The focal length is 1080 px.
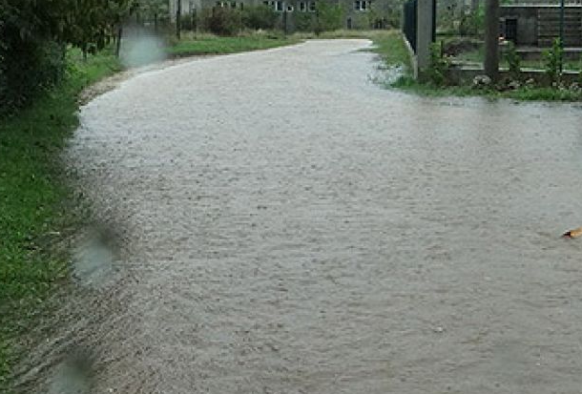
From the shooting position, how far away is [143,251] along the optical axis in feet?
27.1

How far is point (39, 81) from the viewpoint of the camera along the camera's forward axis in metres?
16.0

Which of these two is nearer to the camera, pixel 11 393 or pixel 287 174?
pixel 11 393

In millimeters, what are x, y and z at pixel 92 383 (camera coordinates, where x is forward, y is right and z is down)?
(5443, -995, 932)

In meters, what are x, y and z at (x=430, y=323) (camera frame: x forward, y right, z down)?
(6.13, 0.80, 0.72)

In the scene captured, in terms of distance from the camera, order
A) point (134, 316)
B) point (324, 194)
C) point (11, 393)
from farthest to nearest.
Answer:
point (324, 194)
point (134, 316)
point (11, 393)

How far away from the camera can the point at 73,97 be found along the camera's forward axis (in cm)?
2120

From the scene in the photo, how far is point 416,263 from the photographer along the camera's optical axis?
24.6 feet

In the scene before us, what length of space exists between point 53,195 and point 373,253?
390 centimetres

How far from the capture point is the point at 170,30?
174ft

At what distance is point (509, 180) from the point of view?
10.8 meters

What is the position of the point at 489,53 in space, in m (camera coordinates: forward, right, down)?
(20.01, 3.69, -2.66)

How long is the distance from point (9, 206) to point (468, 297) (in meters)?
4.44

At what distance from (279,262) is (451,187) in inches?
129

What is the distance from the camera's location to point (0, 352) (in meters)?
5.79

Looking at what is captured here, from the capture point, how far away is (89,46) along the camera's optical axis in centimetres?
1421

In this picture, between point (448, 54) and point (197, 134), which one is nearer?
point (197, 134)

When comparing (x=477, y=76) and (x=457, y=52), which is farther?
(x=457, y=52)

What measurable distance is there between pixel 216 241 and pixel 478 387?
3.69 m

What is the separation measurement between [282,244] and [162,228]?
1296mm

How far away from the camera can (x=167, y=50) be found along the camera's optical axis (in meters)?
45.1

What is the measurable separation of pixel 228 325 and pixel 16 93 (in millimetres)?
9304

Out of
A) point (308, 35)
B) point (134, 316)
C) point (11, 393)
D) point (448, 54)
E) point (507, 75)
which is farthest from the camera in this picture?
point (308, 35)
